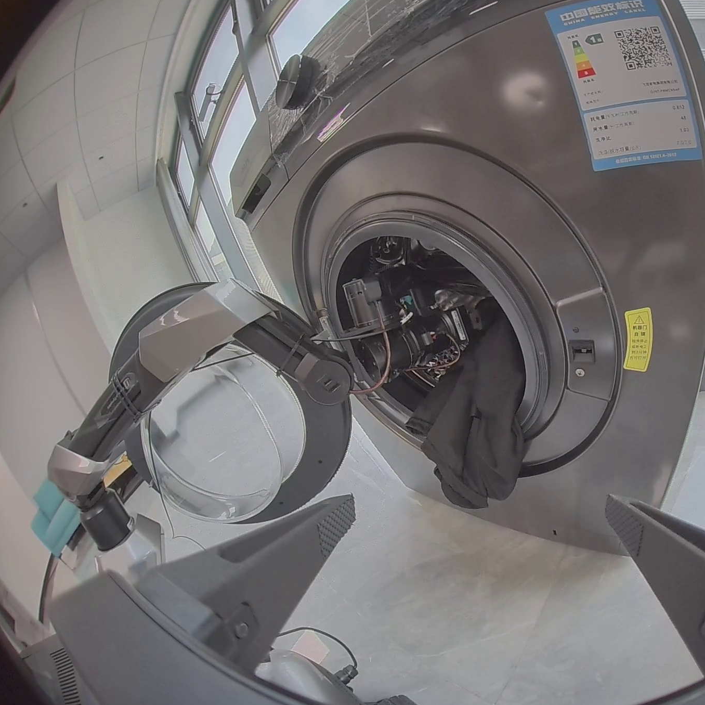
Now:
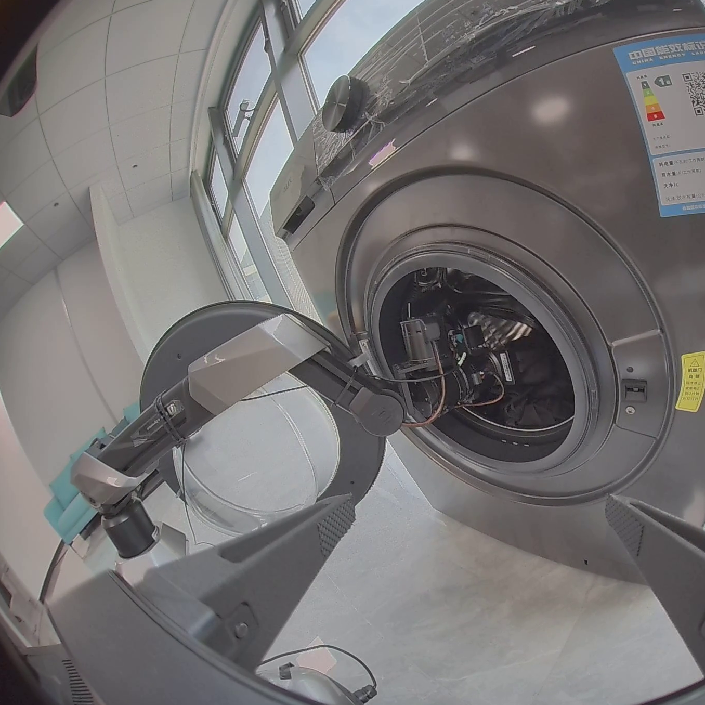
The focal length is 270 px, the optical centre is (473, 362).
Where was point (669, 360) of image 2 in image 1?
[614, 318]
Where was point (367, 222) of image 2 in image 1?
[319, 196]
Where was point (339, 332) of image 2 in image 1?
[299, 310]
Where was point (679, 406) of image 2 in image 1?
[627, 366]
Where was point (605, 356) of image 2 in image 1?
[551, 318]
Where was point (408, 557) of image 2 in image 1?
[383, 536]
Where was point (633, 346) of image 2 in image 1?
[577, 305]
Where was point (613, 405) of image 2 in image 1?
[563, 368]
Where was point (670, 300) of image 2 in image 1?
[610, 256]
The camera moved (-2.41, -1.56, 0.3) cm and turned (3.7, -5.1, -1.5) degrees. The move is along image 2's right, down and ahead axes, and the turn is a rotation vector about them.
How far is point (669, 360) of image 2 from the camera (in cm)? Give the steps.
In image 1: (614, 318)
Lens distortion: too large to triangulate
Depth by eye ≈ 17.2 cm
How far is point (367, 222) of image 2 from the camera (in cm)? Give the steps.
In image 1: (319, 196)
Lens distortion: too large to triangulate
Depth by eye ≈ 26.0 cm
